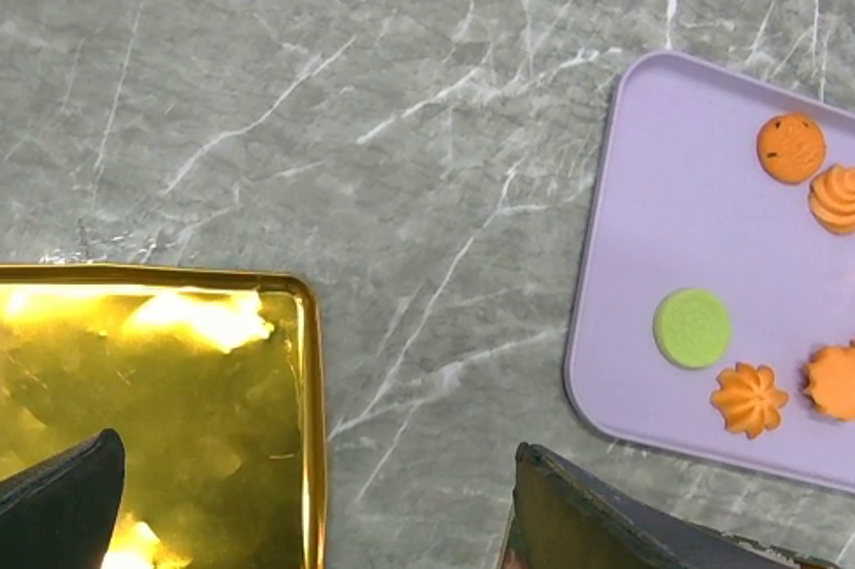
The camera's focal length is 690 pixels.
Input: To keep a napkin apart from the gold tray at 195,360, which side of the photo, left or right, should it be placed on? Return JSON.
Output: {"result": "right"}
Input: Drag the swirl cookie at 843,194 horizontally toward the nearest side edge of the frame. Which of its sides is at the back, left or right? Return JSON.
Output: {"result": "left"}
Input: On a round trip from its current spot to the swirl cookie and back, does the gripper's outbound leg head left in the camera view? Return JSON.
Output: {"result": "no"}
